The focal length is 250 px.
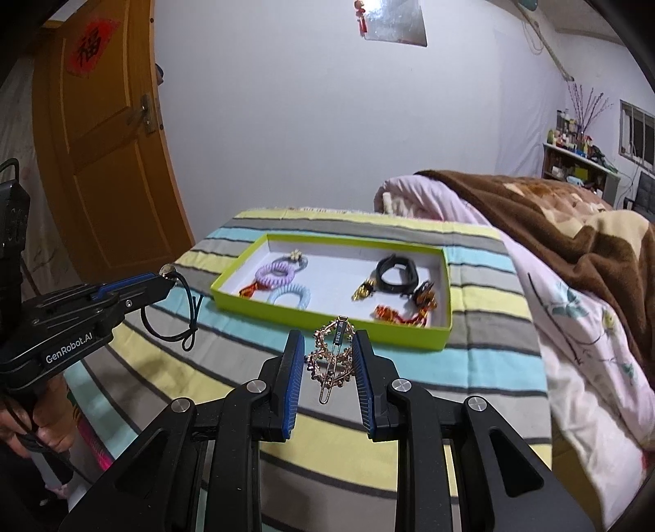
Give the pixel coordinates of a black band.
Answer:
(396,273)

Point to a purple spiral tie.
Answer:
(275, 273)

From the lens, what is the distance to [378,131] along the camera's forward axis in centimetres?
121.9

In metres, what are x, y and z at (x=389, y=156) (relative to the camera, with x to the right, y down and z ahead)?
(0.367, -0.685, 1.308)

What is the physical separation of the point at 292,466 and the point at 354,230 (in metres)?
0.384

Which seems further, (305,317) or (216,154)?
(216,154)

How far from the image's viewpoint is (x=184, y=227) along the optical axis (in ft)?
3.280

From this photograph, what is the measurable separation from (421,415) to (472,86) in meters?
1.853

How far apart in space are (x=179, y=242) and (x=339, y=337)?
3.802 feet

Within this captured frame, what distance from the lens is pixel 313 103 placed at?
3.558ft

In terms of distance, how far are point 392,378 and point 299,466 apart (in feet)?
0.451

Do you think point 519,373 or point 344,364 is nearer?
point 344,364

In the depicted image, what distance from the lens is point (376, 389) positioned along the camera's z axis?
0.256ft

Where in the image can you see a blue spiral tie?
(290, 296)

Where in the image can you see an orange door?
(107,143)

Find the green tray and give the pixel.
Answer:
(328, 317)

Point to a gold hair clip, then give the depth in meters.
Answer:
(333, 354), 0.129 meters

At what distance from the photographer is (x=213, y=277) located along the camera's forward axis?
371mm

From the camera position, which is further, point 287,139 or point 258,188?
point 258,188

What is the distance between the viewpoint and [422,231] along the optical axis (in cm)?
43.0

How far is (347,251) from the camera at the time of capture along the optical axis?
1.222 feet

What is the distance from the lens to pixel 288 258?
0.387 meters

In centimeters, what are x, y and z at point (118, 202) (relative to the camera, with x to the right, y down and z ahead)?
(-101.3, -35.3, 88.3)
